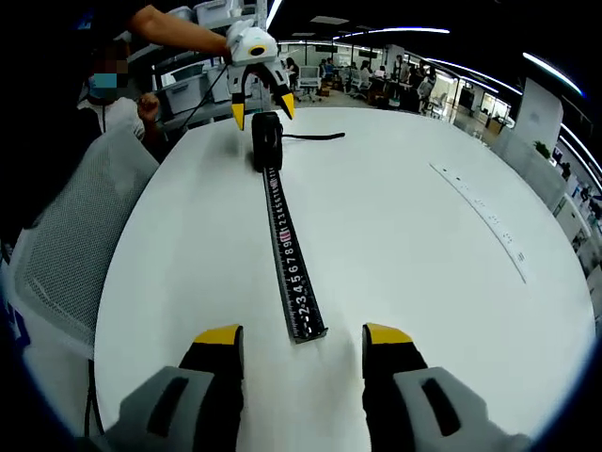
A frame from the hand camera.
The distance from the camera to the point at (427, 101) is 3.64 meters.
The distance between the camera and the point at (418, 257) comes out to 0.19 meters.
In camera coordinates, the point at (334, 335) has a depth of 0.14 meters.
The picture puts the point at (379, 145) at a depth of 0.37 meters.
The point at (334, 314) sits 0.15 meters from the camera.
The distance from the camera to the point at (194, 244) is 0.20 meters.
